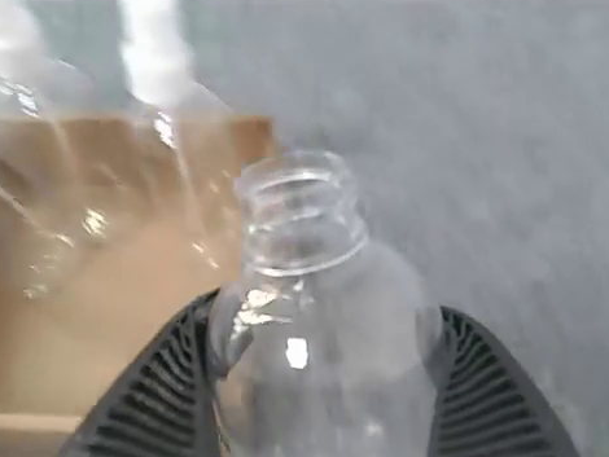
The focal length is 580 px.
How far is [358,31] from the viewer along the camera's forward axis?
42.4 centimetres

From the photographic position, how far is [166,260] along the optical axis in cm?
32.1

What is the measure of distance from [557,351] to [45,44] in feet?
1.342

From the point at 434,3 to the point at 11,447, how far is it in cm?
38.3

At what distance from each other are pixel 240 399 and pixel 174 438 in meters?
0.023

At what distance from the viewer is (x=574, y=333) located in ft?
0.899

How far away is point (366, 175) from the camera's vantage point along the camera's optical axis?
34.4 centimetres

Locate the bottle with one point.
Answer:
(305, 227)

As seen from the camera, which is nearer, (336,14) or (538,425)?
(538,425)

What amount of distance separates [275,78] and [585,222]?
222mm

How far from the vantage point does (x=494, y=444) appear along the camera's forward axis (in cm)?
8.5

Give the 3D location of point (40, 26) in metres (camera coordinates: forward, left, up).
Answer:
(0.464, 0.202, 0.156)

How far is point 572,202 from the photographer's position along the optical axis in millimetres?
316

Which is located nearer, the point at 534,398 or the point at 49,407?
the point at 534,398

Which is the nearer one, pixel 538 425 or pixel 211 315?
pixel 538 425

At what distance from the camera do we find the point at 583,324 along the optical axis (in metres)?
0.276

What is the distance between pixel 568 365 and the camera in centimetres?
26.6

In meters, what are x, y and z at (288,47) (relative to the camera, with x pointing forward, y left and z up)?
(0.422, 0.012, 0.132)
